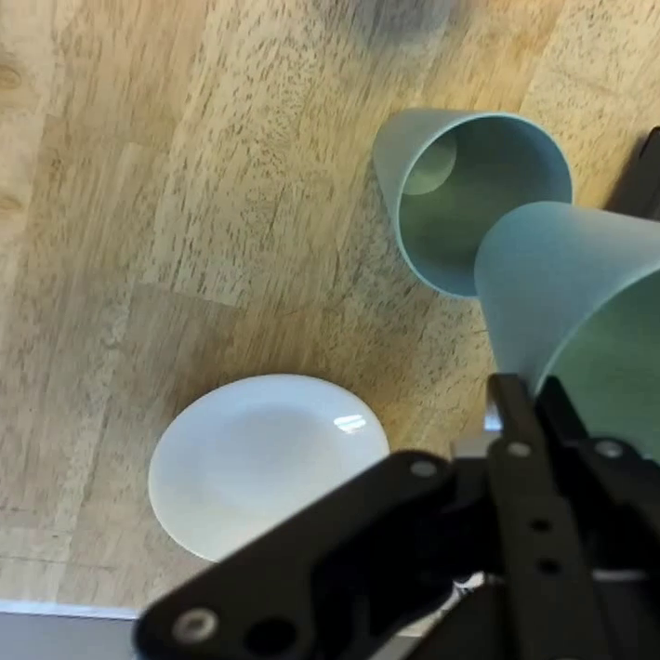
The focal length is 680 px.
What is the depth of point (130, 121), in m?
0.378
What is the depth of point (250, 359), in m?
0.465
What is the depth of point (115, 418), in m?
0.459
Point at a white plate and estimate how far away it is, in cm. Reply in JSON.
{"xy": [277, 435], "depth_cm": 49.4}
